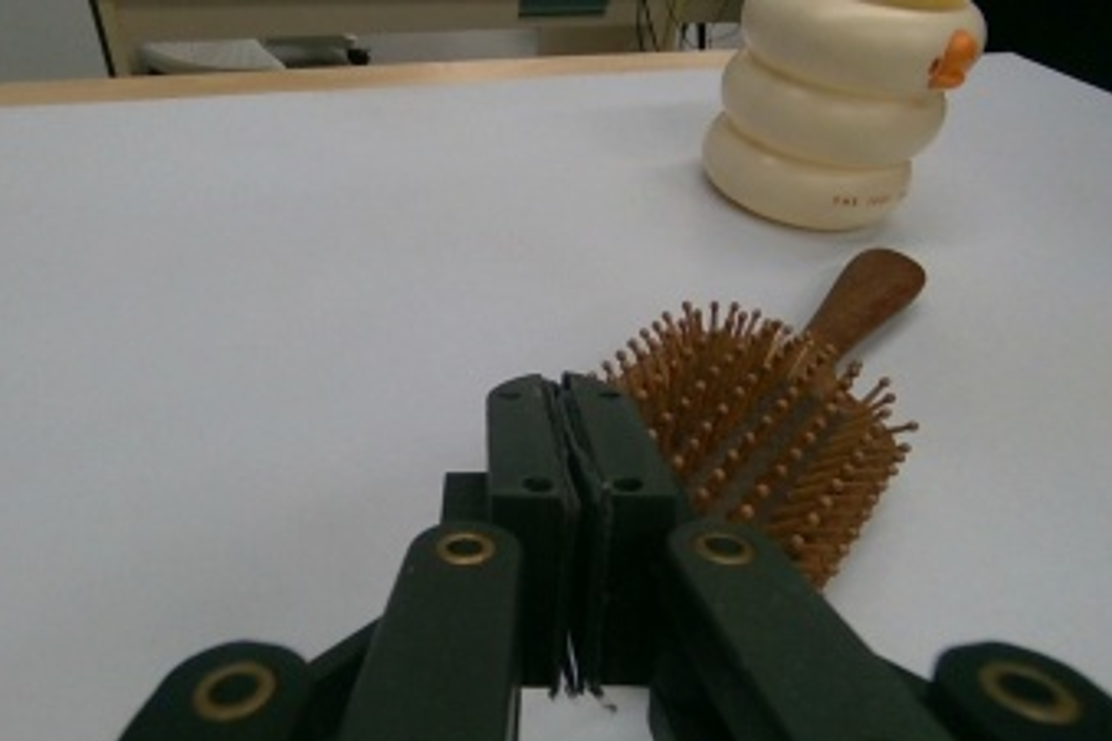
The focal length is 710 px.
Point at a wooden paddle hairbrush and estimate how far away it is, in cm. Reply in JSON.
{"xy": [772, 408], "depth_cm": 19.2}
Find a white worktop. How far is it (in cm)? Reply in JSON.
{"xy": [191, 329], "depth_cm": 25.6}
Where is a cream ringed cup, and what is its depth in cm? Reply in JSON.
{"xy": [838, 113], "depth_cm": 30.9}
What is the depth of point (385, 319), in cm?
27.0
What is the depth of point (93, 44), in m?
1.232
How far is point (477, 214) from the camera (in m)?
0.335
